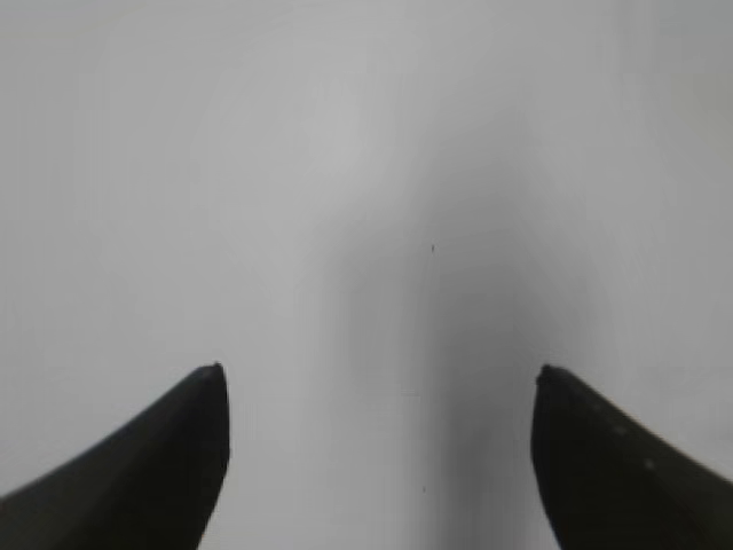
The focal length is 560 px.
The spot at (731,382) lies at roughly 0.319 m from the camera.
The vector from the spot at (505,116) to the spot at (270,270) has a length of 0.154 m.
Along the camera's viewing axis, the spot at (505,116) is 0.305 m out.
